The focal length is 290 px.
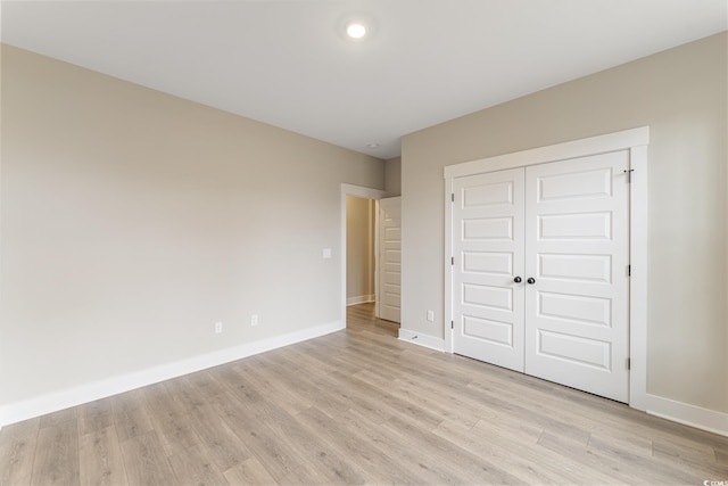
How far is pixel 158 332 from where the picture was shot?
2805 mm

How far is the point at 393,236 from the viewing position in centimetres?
493

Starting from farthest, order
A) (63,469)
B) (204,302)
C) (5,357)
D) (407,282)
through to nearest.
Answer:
(407,282) → (204,302) → (5,357) → (63,469)

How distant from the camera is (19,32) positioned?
2020mm

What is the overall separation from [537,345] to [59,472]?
3.64m

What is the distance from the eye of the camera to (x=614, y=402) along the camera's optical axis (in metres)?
2.41

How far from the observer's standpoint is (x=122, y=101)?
2.61 meters

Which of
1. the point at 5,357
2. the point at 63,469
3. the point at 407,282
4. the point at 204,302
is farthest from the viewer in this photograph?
the point at 407,282

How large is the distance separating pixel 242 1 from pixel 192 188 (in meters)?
1.86

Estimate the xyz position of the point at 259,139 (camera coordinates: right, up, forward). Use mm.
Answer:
(-1261, 1254, 3547)

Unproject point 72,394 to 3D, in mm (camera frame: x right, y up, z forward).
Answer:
(-2353, -1220, 2361)

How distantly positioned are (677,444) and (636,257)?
1265 millimetres

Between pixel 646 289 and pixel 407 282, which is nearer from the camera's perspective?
pixel 646 289

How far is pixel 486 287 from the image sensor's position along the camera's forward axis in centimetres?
321

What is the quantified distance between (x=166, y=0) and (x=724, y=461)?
171 inches

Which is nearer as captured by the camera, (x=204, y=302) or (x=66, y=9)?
(x=66, y=9)

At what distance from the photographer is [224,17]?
1890 millimetres

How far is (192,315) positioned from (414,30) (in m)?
3.22

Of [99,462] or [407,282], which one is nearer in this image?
[99,462]

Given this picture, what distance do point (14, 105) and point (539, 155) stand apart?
4302mm

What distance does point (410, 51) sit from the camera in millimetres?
2217

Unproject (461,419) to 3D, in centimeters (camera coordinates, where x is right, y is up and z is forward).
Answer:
(73, -132, 218)

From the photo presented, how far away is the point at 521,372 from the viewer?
9.68 ft
